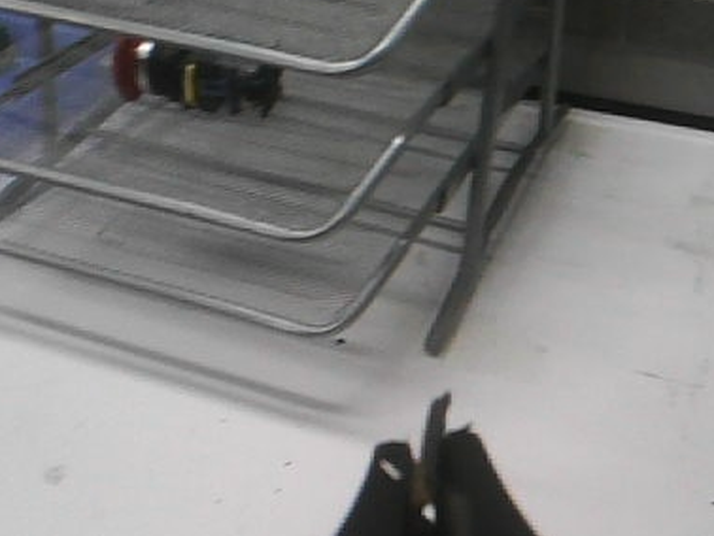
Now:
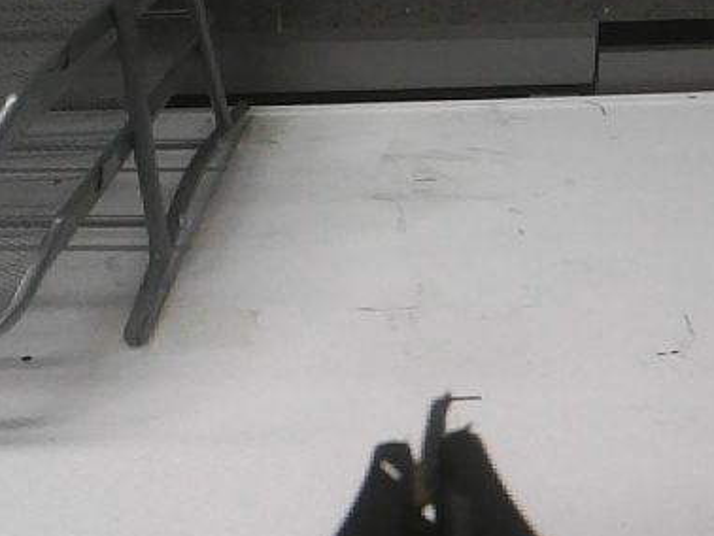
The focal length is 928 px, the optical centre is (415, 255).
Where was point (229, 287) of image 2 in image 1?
[522, 313]
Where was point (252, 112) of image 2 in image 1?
[570, 116]
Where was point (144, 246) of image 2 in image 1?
[453, 248]
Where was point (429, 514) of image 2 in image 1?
on the gripper
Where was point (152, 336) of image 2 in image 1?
[447, 349]
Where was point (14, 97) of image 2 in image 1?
[401, 138]
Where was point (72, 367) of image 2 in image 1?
[376, 361]
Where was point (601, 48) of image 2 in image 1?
out of view
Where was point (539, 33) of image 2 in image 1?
out of view
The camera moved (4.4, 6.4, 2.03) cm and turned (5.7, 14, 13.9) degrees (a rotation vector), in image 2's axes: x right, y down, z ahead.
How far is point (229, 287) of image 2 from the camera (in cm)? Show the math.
Match in image 1: (522, 313)
Lens distortion: small
With the camera's turn undone = (522, 313) rotated by (-5.7, -14, -13.9) degrees = (318, 406)
Shift in y = 406 - 287 = 119 px
Pixels from centre = 406 - 255 = 151 px
Depth = (focal length * move down - pixels from centre * move ahead) / shift = (928 * 6.4 - 151 * 2.03) / 119 = (5939.2 - 306.53) / 119 = 5632.67 / 119 = 47.3 cm
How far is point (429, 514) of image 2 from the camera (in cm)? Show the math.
Match in image 1: it moves with the camera, so can't triangulate
Depth by eye ≈ 9.3 cm
